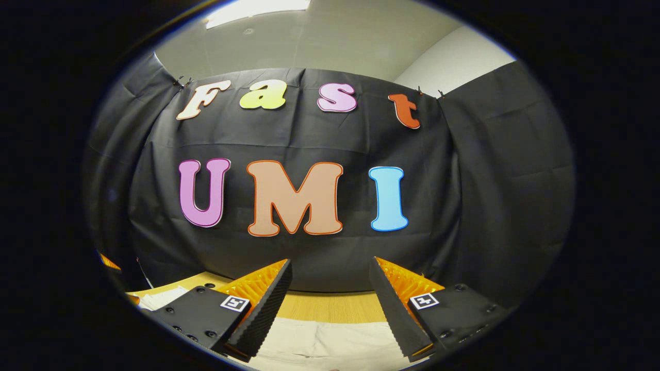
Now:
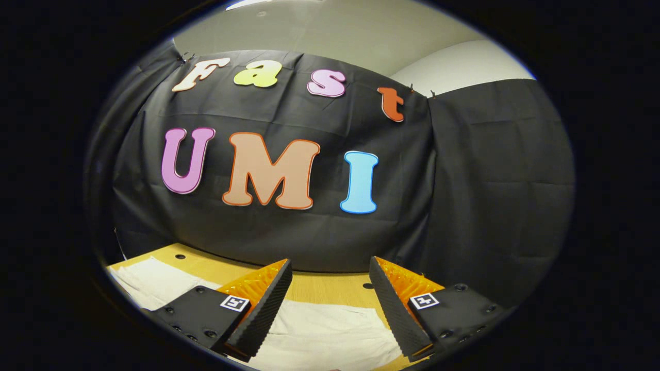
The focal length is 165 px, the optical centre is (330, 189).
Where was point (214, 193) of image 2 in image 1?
[238, 225]
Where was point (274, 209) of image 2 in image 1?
[303, 237]
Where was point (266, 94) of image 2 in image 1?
[277, 116]
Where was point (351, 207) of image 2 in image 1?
[382, 226]
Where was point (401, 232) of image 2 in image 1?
[435, 243]
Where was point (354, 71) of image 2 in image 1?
[360, 81]
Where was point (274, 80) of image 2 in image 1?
[282, 100]
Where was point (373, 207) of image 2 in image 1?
[405, 222]
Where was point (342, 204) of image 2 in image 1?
[373, 223]
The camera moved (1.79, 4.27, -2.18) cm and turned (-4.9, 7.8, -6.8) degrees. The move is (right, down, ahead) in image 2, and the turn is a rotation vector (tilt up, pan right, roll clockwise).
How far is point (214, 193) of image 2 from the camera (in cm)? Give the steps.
Same point in image 1: (238, 225)
Lens distortion: too large to triangulate
Depth ≈ 51.5 cm
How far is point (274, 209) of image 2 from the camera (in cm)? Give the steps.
Same point in image 1: (303, 237)
Lens distortion: too large to triangulate
Depth ≈ 59.0 cm
